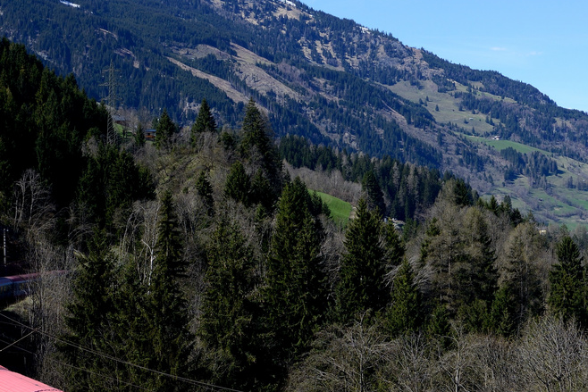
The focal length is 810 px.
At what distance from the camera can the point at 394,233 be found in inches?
2735

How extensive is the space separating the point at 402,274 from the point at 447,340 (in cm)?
578

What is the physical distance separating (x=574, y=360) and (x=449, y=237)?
60.3 ft

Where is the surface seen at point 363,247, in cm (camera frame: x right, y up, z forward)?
(532, -400, 6076)

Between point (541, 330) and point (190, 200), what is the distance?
116ft

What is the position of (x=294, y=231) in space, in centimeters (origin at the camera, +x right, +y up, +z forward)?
(13, -283, 6172)

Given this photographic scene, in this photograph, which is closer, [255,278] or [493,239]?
[255,278]

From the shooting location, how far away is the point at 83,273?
52731 millimetres

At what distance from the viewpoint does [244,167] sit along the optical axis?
81448 mm

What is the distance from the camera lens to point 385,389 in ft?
151

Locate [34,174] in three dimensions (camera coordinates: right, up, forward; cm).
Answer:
(-2465, 176, 8081)

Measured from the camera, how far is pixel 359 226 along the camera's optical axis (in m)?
62.2

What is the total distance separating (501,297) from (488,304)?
2924mm

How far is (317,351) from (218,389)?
26.9ft

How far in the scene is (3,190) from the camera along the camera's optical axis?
8094 cm

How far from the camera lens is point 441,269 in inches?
2475

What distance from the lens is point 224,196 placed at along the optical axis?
77.2 meters

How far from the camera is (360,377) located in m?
45.5

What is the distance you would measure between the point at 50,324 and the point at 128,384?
10.4m
